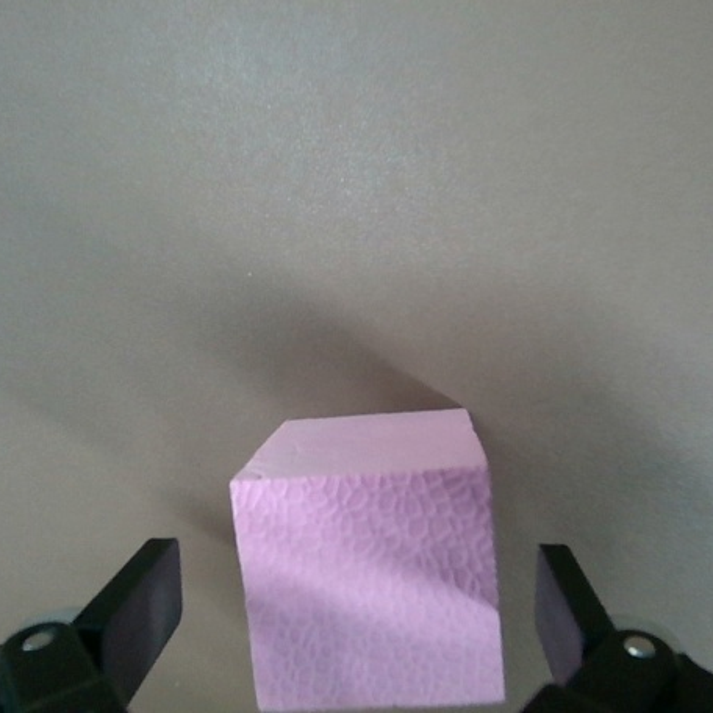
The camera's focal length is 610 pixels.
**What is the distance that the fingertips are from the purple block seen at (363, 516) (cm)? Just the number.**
3.2

